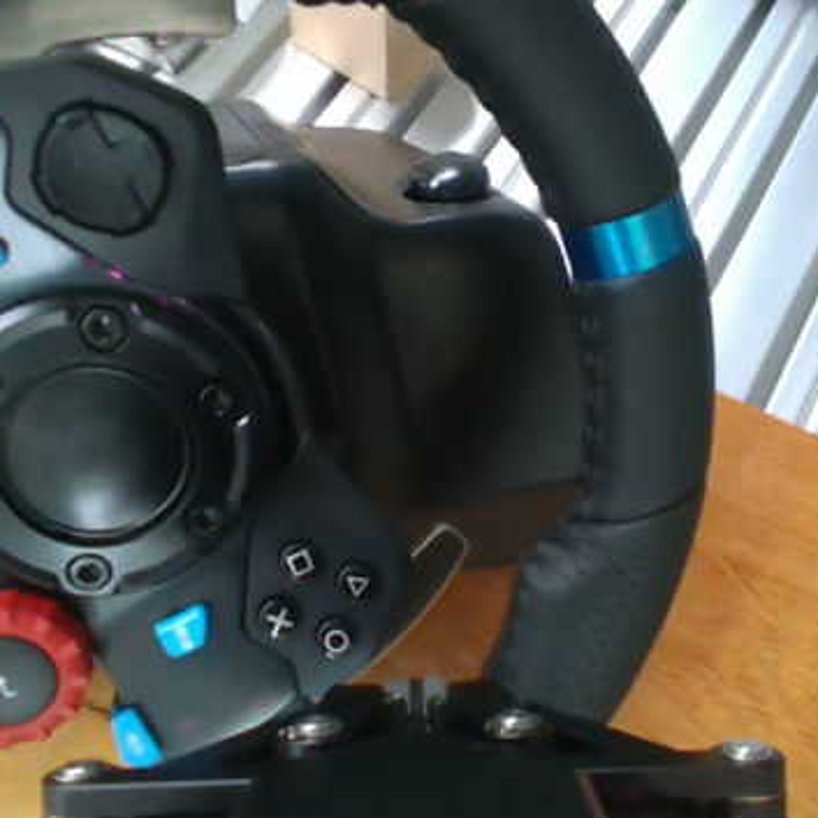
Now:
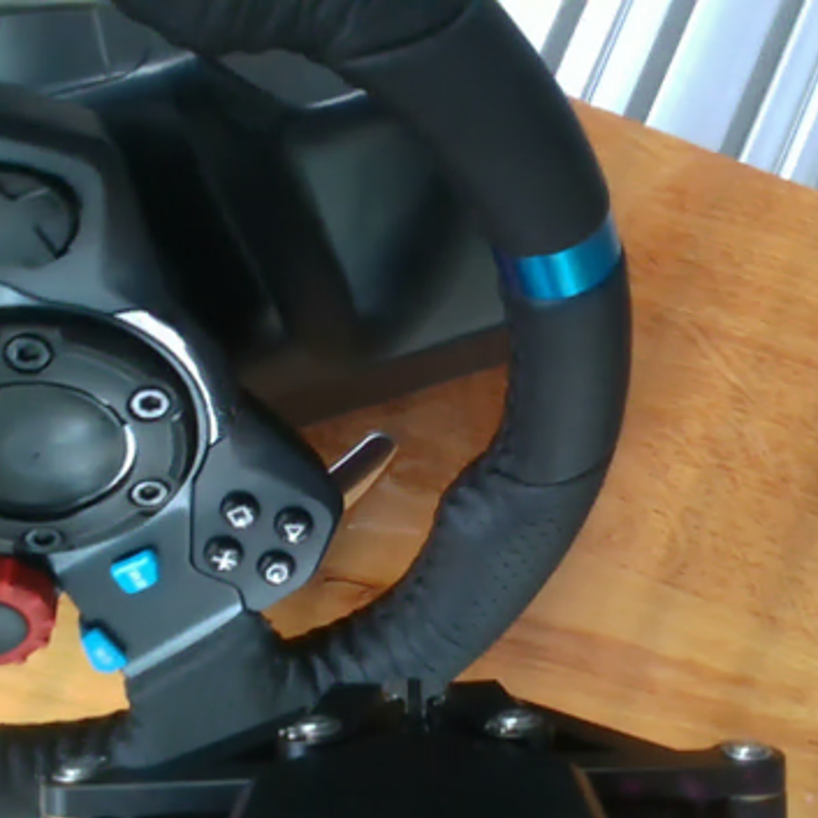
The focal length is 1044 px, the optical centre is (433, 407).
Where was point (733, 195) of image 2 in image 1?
[759, 441]
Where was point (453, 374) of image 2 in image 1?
[475, 557]
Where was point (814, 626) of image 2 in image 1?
out of view
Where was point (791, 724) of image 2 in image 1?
out of view
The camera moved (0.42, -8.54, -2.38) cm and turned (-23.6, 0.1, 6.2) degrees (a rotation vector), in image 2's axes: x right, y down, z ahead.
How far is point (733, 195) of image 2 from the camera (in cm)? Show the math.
Same point in image 1: (759, 441)
Lens distortion: small
Corrected for the turn = (759, 441) rotated by (23.6, -0.1, -6.2) degrees = (761, -48)
Shift in y = -48 - 195 = -243 px
Pixels from centre = -48 - 407 = -455 px
Depth = (focal length * move down - pixels from centre * move ahead) / shift = (1044 * (-8.54) - (-455) * (-2.38)) / (-243) = (-8915.76 - 1082.9) / (-243) = -9998.66 / (-243) = 41.1 cm
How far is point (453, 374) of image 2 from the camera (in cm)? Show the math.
Same point in image 1: (475, 557)
Lens distortion: small
Corrected for the turn = (475, 557) rotated by (23.6, -0.1, -6.2) degrees = (467, 114)
Shift in y = 114 - 374 = -260 px
Pixels from centre = 114 - 407 = -293 px
Depth = (focal length * move down - pixels from centre * move ahead) / shift = (1044 * (-8.54) - (-293) * (-2.38)) / (-260) = (-8915.76 - 697.34) / (-260) = -9613.1 / (-260) = 37.0 cm
